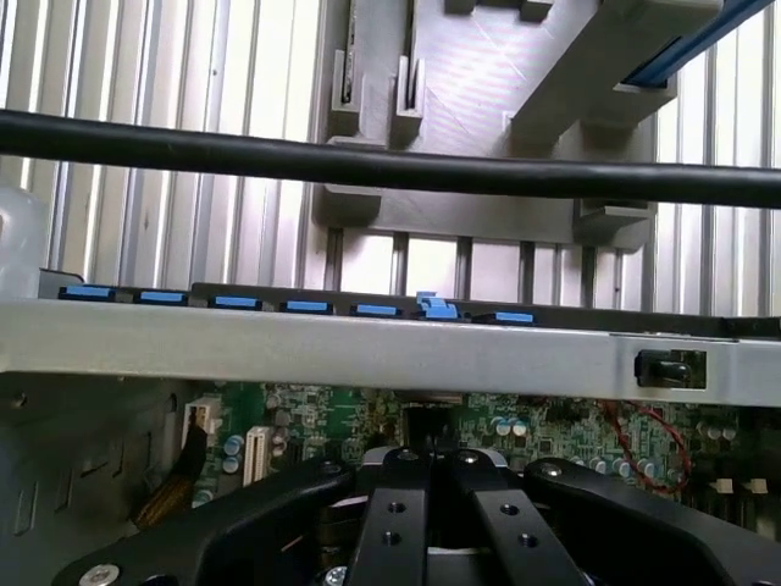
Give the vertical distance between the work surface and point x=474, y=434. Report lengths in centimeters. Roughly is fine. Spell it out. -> two centimetres
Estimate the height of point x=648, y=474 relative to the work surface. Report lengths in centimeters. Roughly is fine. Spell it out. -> three centimetres
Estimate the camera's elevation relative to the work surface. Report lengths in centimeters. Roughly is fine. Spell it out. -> twenty-nine centimetres
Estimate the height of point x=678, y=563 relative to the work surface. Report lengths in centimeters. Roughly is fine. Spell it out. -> twenty-one centimetres
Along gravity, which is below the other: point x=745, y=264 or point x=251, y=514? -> point x=745, y=264
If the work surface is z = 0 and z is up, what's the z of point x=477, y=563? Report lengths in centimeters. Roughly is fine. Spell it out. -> twenty-one centimetres
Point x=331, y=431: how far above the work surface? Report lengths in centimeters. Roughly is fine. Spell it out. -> two centimetres
